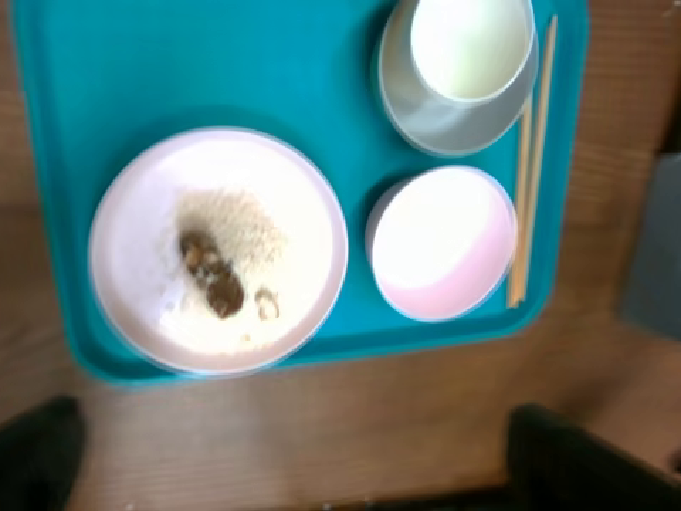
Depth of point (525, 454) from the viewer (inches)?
about 3.6 in

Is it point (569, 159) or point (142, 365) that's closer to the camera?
point (142, 365)

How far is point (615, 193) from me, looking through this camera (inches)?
about 18.0 in

